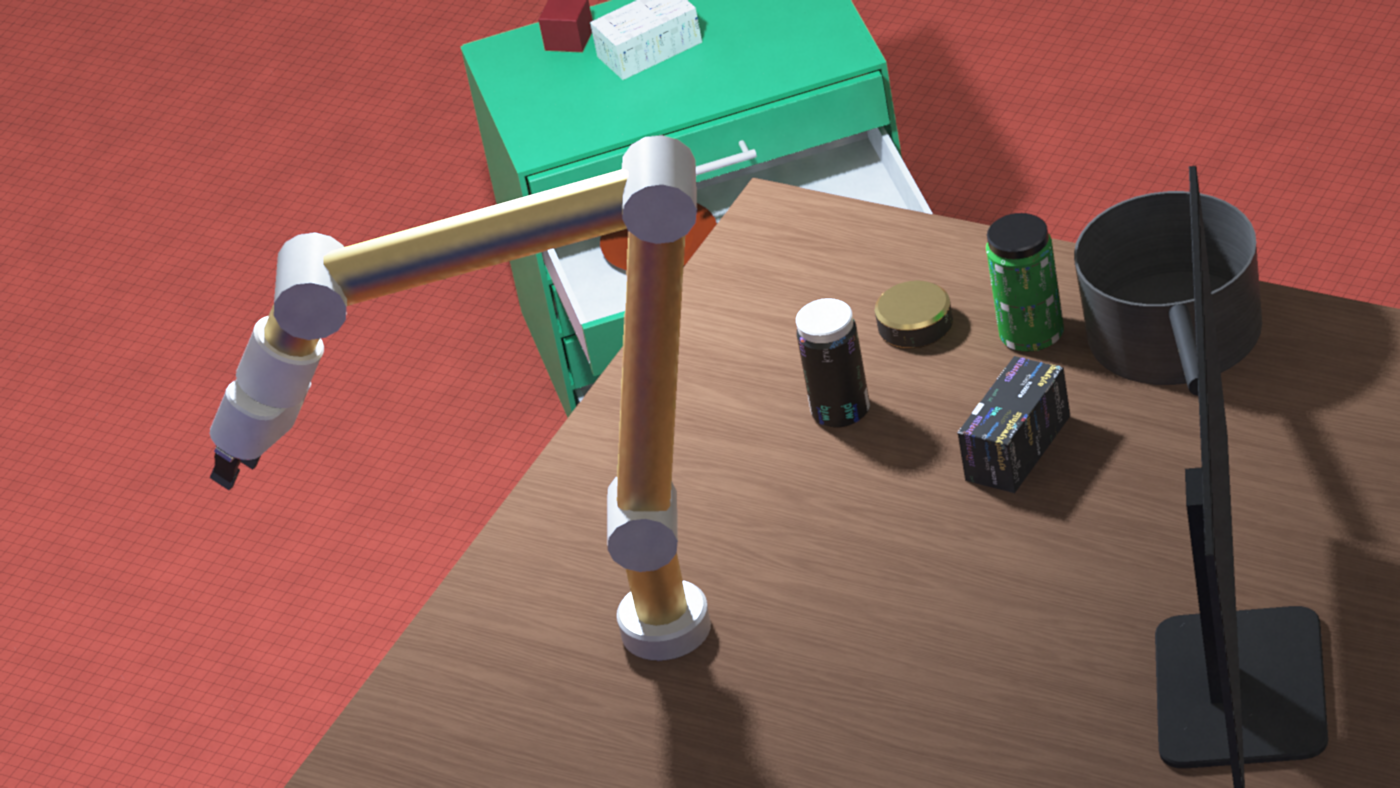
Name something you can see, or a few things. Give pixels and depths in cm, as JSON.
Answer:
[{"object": "pot", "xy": [1157, 286], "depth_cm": 560.9}]

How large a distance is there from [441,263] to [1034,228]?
825mm

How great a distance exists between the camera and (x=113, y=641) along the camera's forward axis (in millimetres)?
6741

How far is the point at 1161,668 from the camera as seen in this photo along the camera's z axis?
16.827 ft

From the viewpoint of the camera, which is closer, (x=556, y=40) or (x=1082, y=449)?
(x=1082, y=449)

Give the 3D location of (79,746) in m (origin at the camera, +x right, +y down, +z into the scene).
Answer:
(-0.816, 0.464, 6.591)

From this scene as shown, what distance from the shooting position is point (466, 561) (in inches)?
214.16

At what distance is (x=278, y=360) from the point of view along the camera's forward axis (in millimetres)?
5016

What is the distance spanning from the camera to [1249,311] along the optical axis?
5.47m

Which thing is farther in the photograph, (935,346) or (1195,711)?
(935,346)

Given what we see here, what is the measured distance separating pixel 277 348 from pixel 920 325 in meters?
0.87

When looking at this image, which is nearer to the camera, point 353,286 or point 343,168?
point 353,286

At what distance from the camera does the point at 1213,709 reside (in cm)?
507.2

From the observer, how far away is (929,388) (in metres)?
5.54

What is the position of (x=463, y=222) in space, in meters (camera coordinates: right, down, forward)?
(-0.234, -0.169, 4.948)

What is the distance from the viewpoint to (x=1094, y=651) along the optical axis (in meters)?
5.18

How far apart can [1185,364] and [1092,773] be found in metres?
0.50

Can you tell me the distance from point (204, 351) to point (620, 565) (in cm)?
211.4
